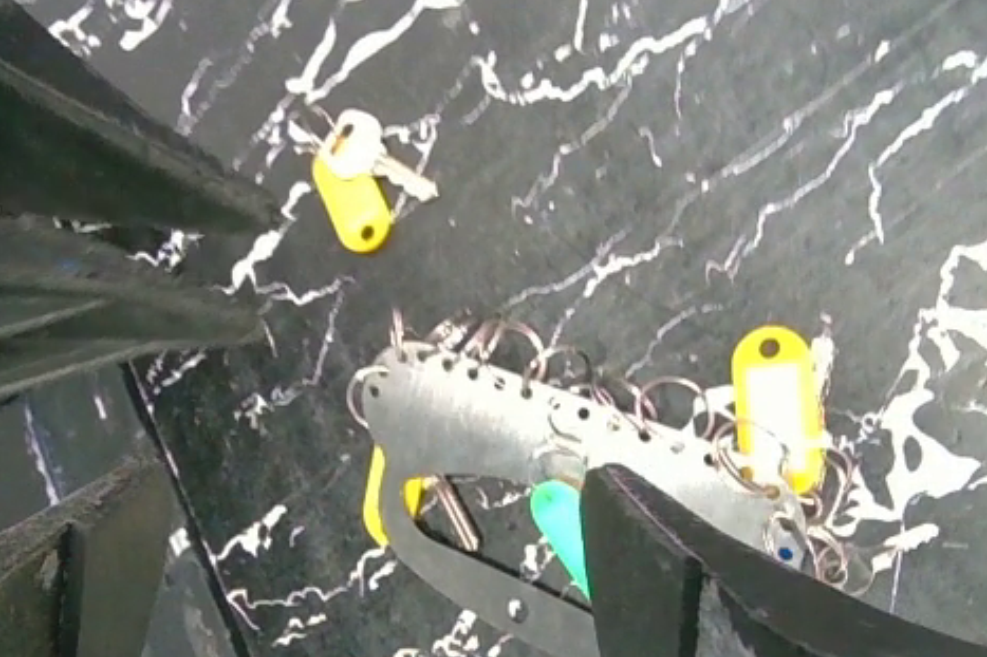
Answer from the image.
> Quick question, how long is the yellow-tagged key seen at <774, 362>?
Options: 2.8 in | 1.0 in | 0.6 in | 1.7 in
1.7 in
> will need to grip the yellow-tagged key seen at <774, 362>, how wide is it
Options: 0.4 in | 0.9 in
0.9 in
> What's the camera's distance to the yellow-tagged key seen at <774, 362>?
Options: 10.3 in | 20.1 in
10.3 in
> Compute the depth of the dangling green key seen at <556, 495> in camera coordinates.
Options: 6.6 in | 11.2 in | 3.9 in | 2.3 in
11.2 in
